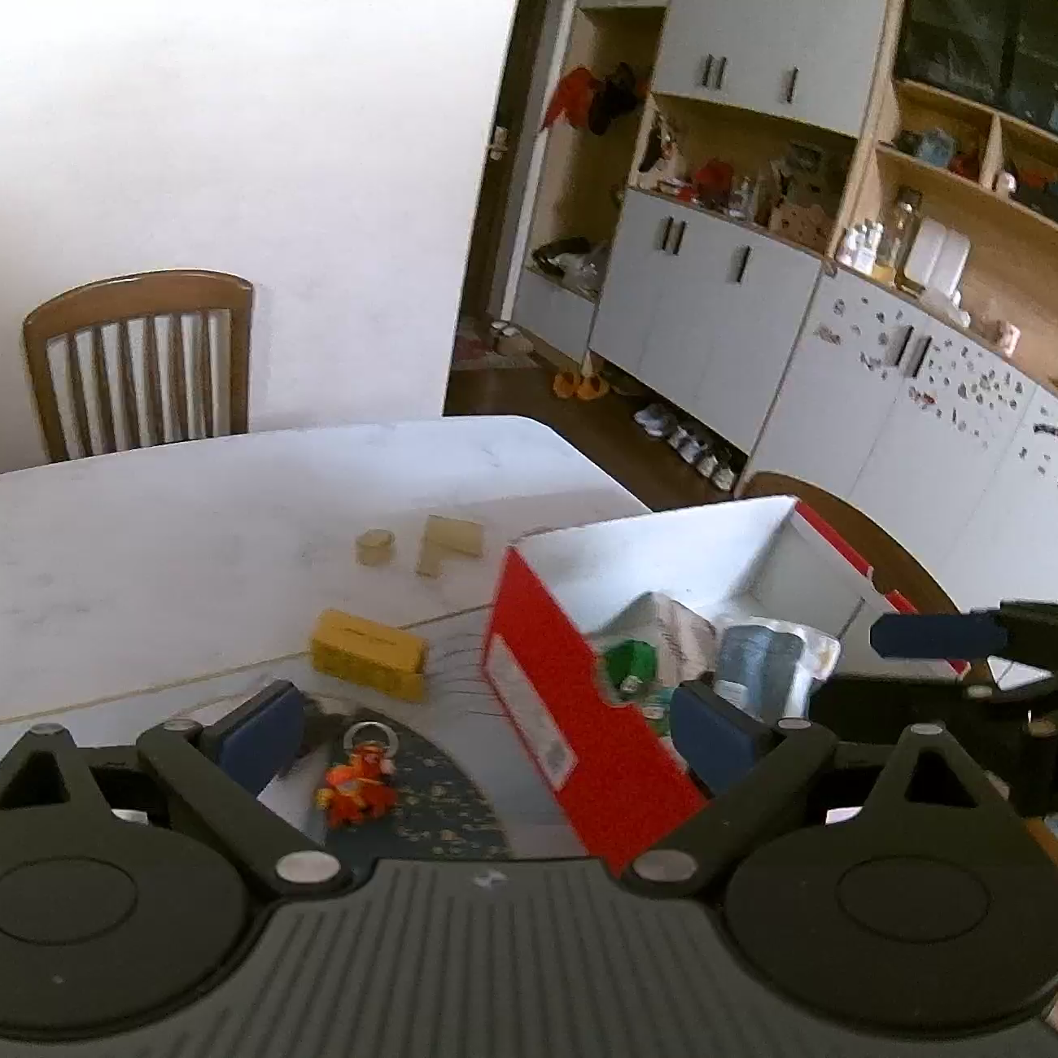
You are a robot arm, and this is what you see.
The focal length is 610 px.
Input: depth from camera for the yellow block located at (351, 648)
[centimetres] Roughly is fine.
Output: Close to 37 centimetres.
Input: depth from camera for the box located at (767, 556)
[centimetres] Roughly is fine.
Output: Close to 50 centimetres.
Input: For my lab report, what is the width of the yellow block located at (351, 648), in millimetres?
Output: Probably around 41 millimetres.
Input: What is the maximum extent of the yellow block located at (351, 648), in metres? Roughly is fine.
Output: Best guess, 0.07 metres.
